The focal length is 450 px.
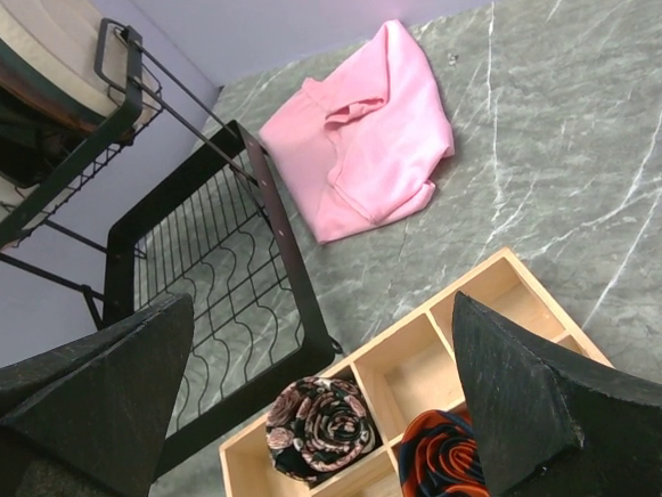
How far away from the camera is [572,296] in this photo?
347 mm

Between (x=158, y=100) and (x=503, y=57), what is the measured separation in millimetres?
378

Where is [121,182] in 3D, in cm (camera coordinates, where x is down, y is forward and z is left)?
(-11.0, 75.0, 35.1)

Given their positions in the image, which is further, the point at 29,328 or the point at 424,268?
the point at 29,328

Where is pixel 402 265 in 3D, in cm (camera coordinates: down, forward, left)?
(1.7, 45.2, -7.2)

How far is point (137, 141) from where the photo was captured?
2.617ft

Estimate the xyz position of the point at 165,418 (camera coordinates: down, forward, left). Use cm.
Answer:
(4.8, 12.7, 4.7)

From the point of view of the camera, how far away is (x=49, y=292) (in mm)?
637

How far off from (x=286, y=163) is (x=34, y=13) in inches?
12.77

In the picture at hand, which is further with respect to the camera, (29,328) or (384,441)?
(29,328)

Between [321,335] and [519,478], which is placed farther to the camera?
[321,335]

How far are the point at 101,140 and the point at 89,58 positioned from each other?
7.3cm

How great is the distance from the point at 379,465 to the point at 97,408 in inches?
11.41

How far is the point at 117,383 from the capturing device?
100 millimetres

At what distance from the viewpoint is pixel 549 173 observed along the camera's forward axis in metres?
0.407

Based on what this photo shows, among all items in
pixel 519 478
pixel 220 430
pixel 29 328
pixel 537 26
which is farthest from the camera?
pixel 29 328

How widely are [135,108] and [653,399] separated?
0.427 meters

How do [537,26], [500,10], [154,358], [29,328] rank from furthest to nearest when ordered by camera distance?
[29,328]
[500,10]
[537,26]
[154,358]

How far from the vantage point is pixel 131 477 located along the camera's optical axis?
10.6 centimetres

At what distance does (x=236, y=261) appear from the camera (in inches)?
22.42

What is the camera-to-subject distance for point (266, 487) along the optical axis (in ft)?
1.324

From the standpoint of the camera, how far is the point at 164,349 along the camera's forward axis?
12.5cm

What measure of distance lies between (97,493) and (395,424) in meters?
0.284
